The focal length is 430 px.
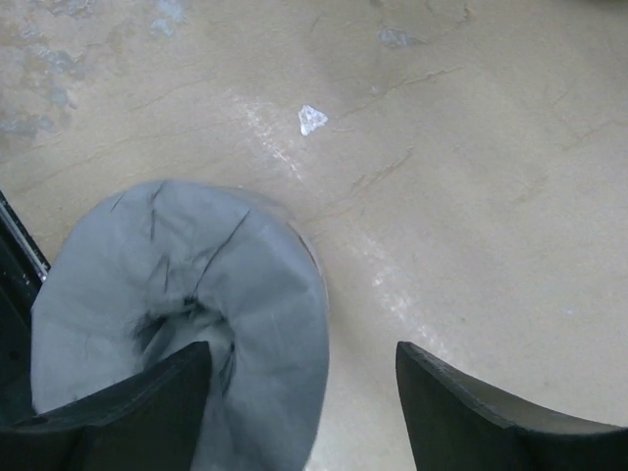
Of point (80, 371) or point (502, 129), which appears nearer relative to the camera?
point (80, 371)

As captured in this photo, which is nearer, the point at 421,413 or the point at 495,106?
the point at 421,413

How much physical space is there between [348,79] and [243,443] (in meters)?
0.20

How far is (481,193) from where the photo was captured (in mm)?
253

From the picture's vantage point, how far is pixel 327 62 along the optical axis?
0.26m

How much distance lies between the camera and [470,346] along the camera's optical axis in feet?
0.82

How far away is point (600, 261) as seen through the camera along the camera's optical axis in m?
0.25

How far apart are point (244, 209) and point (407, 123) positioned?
149 mm

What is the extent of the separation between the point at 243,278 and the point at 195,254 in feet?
0.06

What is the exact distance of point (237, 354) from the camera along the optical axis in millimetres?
139

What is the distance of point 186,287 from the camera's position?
0.14 metres

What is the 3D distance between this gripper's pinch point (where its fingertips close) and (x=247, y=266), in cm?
3.3

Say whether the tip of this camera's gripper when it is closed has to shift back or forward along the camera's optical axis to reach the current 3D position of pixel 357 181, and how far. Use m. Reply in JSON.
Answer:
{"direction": "forward", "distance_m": 0.108}

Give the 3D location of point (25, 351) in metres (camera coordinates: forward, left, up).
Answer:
(0.244, 0.170, -0.068)

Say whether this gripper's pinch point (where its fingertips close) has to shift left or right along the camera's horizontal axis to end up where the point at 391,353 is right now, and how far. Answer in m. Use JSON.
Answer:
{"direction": "right", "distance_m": 0.050}

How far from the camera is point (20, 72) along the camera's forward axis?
0.840ft

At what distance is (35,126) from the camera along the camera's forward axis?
25.6 cm

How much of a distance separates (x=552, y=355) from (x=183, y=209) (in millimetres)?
230

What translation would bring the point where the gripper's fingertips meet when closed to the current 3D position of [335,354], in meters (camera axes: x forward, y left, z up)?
(0.106, -0.017, -0.033)

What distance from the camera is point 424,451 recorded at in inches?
4.20

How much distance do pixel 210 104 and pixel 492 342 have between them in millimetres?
220

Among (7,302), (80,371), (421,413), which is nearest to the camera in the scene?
(421,413)

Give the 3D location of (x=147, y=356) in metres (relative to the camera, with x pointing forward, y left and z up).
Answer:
(0.140, 0.055, -0.040)

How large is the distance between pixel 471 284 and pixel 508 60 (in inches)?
5.32

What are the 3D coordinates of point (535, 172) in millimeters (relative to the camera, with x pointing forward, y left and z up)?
(253, -131, 37)

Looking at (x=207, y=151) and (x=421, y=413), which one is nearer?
(x=421, y=413)

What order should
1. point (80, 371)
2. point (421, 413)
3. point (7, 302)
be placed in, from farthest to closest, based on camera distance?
1. point (7, 302)
2. point (80, 371)
3. point (421, 413)
